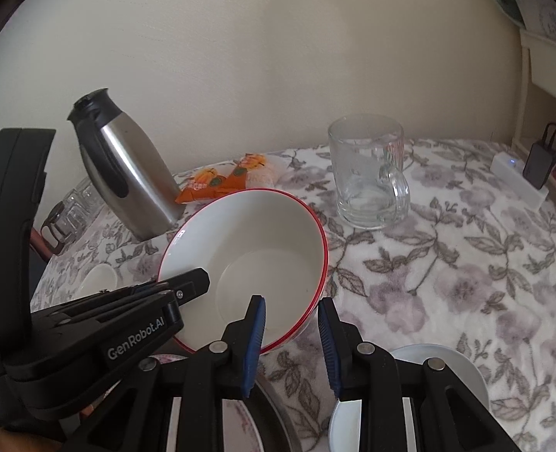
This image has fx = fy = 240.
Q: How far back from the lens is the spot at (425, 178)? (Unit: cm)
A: The depth is 30.0 cm.
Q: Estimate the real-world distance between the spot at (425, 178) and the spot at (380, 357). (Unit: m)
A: roughly 0.319 m
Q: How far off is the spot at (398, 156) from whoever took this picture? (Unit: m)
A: The spot at (398, 156) sits about 0.204 m away.
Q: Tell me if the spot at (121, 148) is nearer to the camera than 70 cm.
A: Yes.
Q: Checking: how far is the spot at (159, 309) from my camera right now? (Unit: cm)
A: 9.1 cm, roughly.
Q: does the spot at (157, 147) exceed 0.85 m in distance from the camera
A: No.
